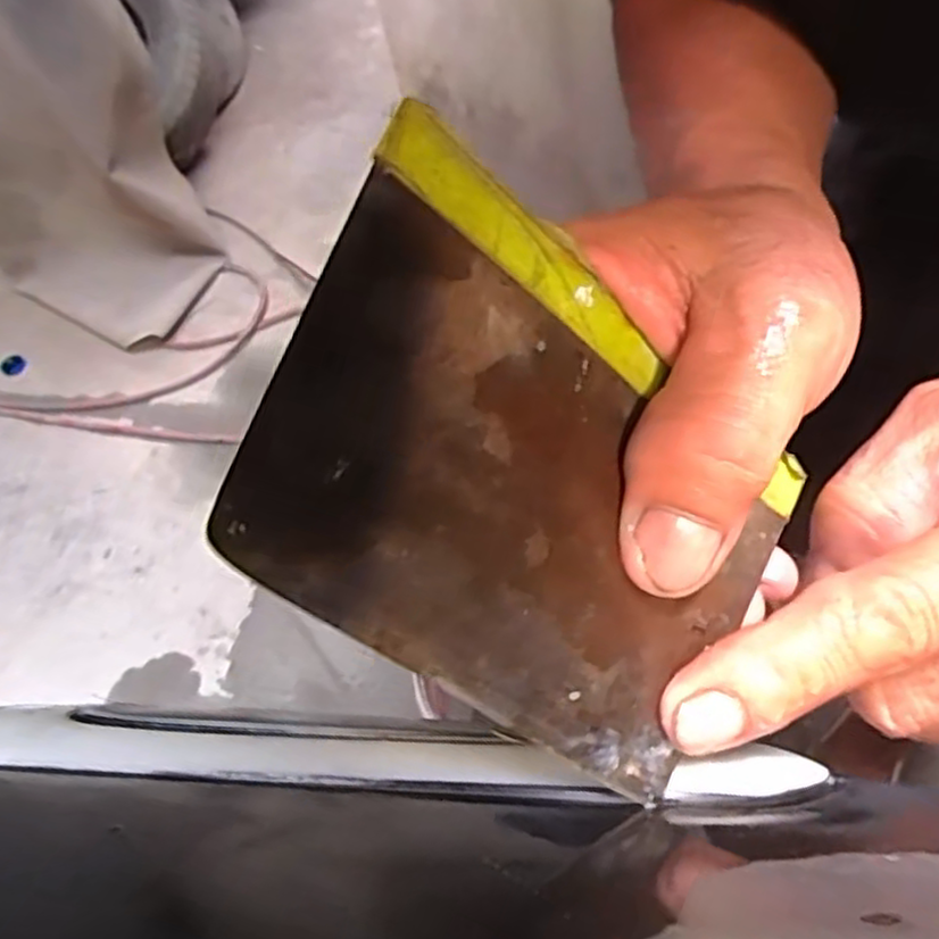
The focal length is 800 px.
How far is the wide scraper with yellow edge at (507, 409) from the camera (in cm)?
15.3
